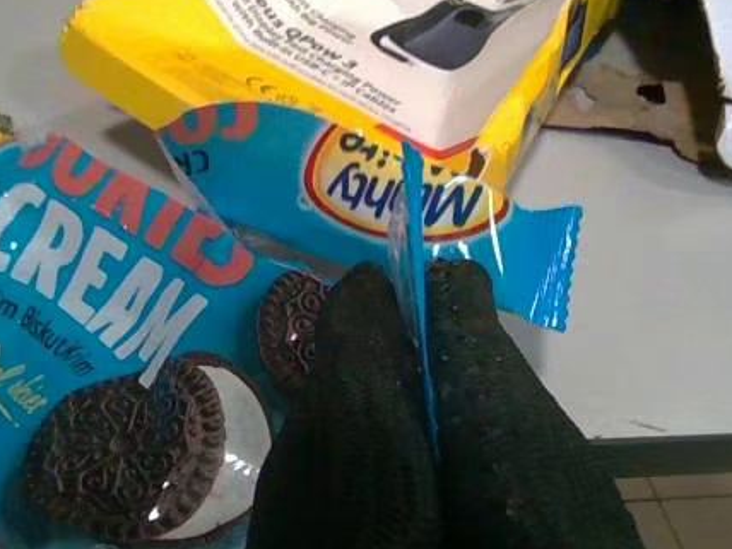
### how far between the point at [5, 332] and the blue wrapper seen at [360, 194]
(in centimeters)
They're about 7.8 centimeters apart.

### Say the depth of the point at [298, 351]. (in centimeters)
Looks like 13.5 centimeters.

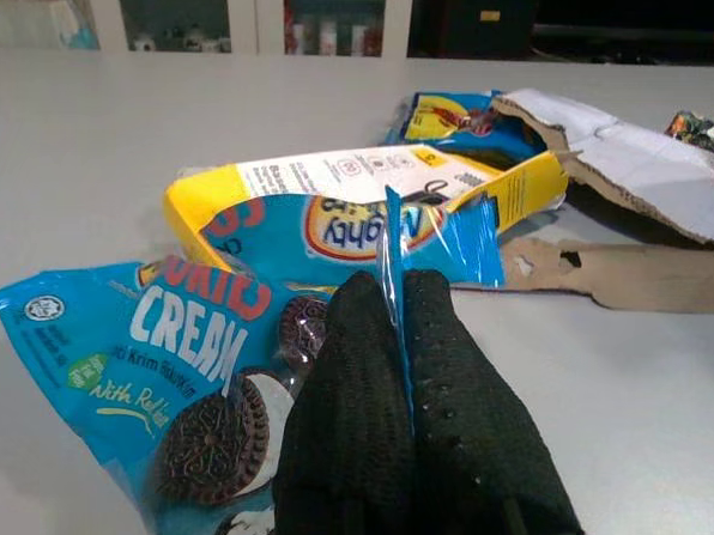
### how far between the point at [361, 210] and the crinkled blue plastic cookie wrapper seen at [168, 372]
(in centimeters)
They're about 9.9 centimeters apart.

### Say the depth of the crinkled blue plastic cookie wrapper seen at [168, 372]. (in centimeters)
Looks like 14.5 centimeters.

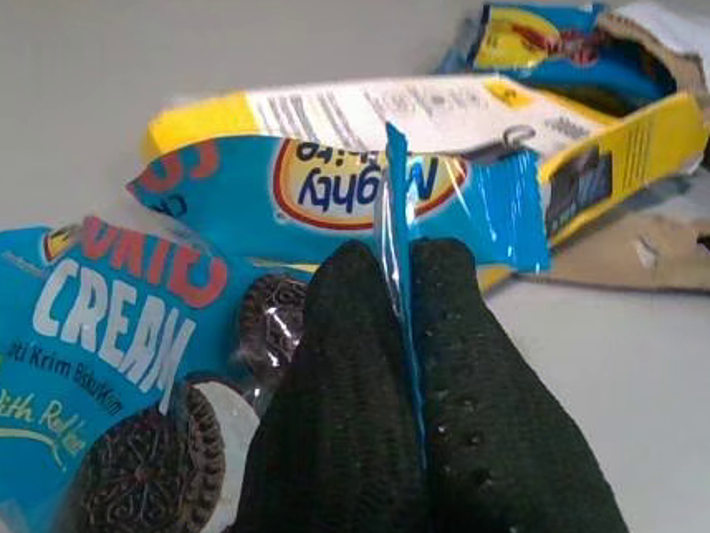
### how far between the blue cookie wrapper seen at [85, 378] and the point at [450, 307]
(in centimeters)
They're about 10.2 centimeters apart.

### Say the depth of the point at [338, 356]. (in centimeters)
Looks like 7.1 centimeters.

